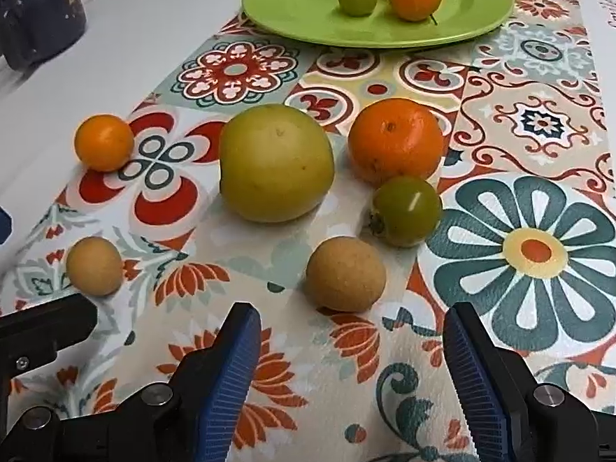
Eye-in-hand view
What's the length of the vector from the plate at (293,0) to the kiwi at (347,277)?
269 millimetres.
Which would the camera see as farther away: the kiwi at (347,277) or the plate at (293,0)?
The plate.
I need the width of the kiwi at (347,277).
29 millimetres.
